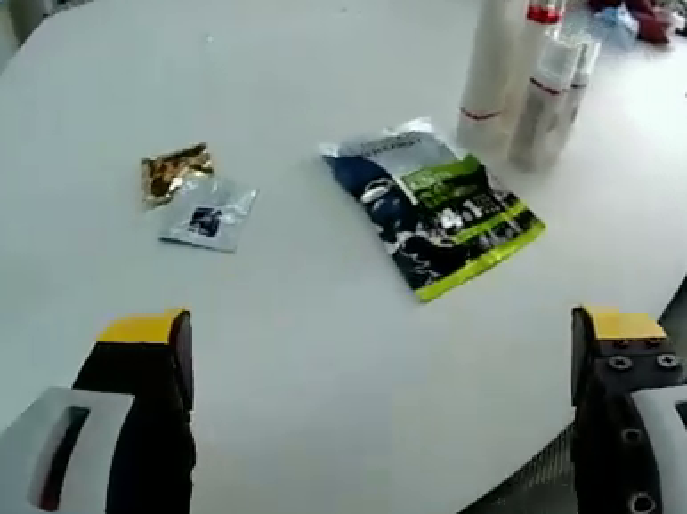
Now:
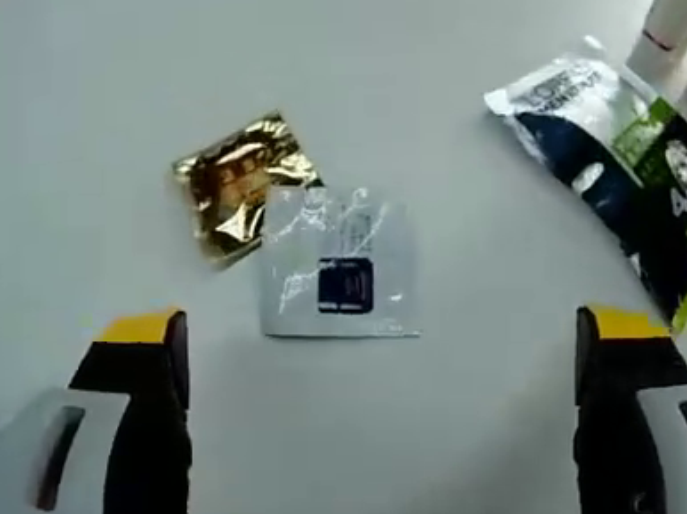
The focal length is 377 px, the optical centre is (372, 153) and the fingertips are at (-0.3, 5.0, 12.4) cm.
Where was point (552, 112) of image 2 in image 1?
[364, 157]
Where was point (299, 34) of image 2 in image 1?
[234, 104]
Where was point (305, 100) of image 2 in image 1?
[222, 138]
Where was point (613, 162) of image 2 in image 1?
[396, 187]
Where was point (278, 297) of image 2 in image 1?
[170, 223]
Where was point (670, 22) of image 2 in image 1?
[473, 93]
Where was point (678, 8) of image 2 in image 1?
[478, 82]
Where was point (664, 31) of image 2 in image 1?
[471, 102]
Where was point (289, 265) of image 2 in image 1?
[180, 210]
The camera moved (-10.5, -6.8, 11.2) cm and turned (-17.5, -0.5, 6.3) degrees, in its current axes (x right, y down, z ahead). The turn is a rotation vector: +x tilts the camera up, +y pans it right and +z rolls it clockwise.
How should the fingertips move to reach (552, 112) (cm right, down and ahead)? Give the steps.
Same point in image 1: (364, 157)
Lens distortion: too large to triangulate
Estimated depth ≈ 18.6 cm
Right of the camera ≈ 9.7 cm
Down from the camera ≈ -2.2 cm
From the fingertips = (right, down, depth) - fingertips = (9.7, -2.2, 18.6) - (-0.3, 5.0, 12.4) = (10.0, -7.2, 6.2) cm
Between the fingers? no
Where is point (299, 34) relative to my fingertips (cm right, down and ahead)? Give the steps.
Same point in image 1: (234, 104)
Lens distortion: too large to triangulate
Estimated depth ≈ 22.9 cm
Right of the camera ≈ -4.6 cm
Down from the camera ≈ -7.6 cm
From the fingertips = (right, down, depth) - fingertips = (-4.6, -7.6, 22.9) - (-0.3, 5.0, 12.4) = (-4.3, -12.6, 10.5) cm
Between the fingers? no
